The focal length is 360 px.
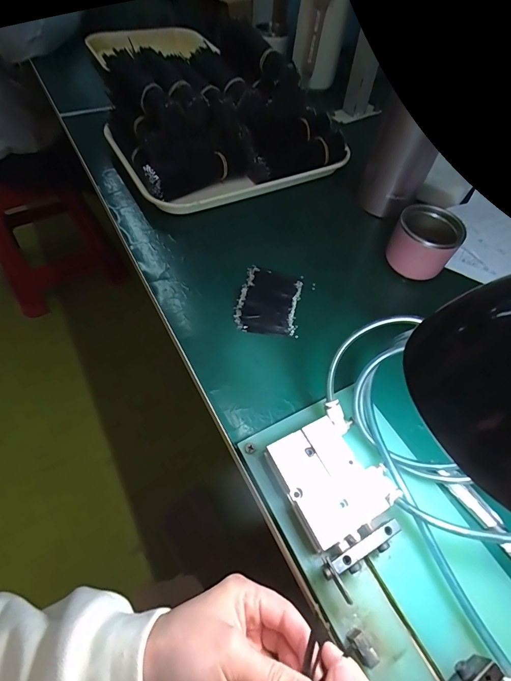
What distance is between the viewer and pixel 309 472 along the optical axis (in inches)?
9.90

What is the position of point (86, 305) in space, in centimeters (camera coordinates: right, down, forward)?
(-63.0, -13.2, 132.4)

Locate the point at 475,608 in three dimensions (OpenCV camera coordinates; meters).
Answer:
(0.138, 0.168, 0.223)

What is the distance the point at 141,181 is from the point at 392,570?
1.599ft

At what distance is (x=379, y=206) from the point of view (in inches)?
18.27

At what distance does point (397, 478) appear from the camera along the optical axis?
0.260 metres

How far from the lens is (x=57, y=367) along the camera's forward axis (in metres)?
1.368

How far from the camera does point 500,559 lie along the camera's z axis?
0.252 m

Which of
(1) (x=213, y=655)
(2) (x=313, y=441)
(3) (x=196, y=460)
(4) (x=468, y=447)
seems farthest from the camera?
(3) (x=196, y=460)

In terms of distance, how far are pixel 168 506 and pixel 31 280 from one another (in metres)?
0.901

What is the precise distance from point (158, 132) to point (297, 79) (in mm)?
190

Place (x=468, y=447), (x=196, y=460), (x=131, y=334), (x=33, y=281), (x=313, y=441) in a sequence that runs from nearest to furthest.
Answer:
(x=468, y=447) → (x=313, y=441) → (x=196, y=460) → (x=33, y=281) → (x=131, y=334)

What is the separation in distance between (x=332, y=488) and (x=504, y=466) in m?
0.129

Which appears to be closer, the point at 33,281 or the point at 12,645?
the point at 12,645

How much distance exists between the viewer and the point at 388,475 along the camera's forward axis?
25.9 cm

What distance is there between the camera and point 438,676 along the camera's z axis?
208 mm

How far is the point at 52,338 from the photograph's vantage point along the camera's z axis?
1.343m

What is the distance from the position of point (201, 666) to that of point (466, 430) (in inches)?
7.37

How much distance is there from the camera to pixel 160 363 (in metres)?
1.094

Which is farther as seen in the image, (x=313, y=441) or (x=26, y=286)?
(x=26, y=286)

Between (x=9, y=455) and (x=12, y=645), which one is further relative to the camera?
(x=9, y=455)

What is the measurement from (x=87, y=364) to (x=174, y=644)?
1.364 meters

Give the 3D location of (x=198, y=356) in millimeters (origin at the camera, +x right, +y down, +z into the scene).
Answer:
(-54, 15, 338)
